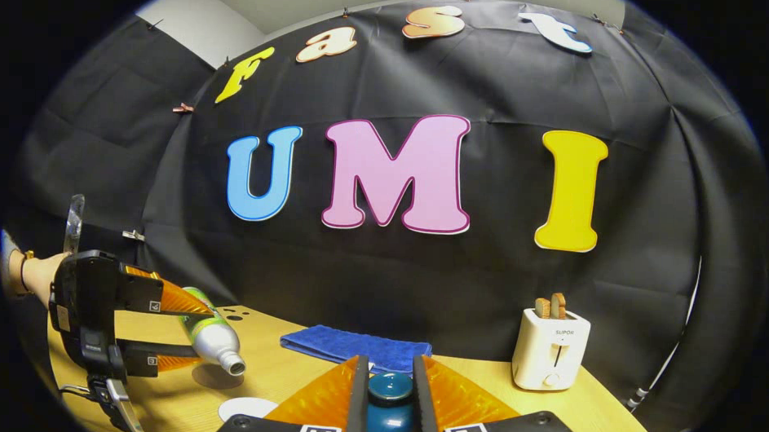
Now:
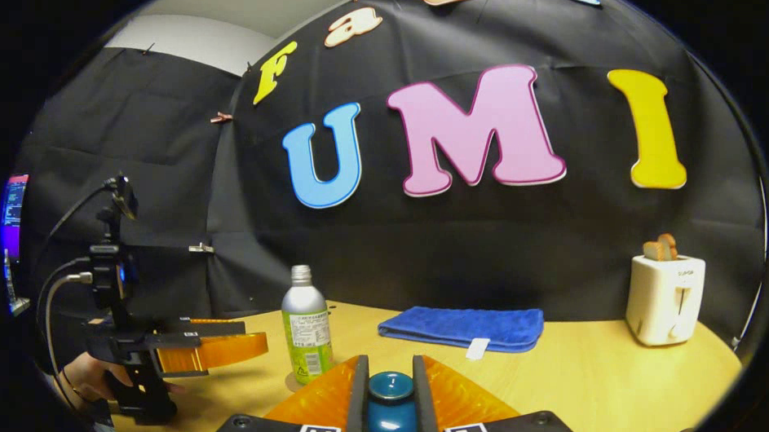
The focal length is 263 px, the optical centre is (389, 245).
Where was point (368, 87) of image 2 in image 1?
[315, 113]
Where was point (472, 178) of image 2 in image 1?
[382, 220]
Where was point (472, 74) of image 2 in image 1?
[409, 119]
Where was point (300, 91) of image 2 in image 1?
[258, 101]
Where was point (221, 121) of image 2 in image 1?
[182, 112]
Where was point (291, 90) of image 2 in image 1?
[251, 98]
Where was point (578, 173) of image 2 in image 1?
[481, 228]
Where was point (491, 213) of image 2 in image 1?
[394, 253]
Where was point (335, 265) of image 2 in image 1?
[251, 275]
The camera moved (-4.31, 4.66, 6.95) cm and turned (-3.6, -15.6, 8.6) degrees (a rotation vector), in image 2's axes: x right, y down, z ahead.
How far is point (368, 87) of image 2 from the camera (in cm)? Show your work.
In image 1: (315, 113)
Lens distortion: too large to triangulate
Estimated depth ≈ 64.8 cm
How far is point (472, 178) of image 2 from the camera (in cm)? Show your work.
In image 1: (382, 220)
Lens distortion: too large to triangulate
Estimated depth ≈ 55.1 cm
